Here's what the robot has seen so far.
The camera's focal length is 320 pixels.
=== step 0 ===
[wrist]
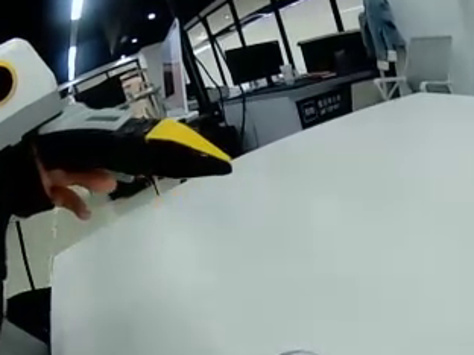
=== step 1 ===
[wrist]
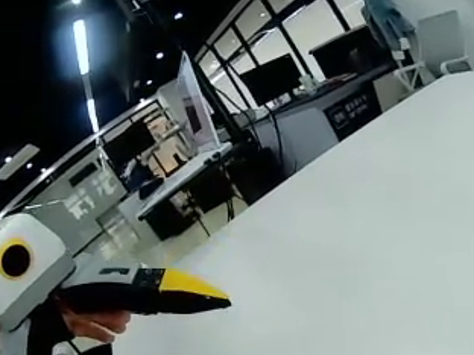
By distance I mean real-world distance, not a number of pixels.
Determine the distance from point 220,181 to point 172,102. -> 2.134 metres
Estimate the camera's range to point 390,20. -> 1.921 metres
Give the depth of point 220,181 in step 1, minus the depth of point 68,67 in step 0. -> -0.922 metres
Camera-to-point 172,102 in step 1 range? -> 4.917 metres
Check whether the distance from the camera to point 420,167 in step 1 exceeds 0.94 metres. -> no
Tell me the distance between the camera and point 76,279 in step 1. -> 0.213 metres
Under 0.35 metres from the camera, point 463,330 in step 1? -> yes
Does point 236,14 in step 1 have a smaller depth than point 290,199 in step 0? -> no
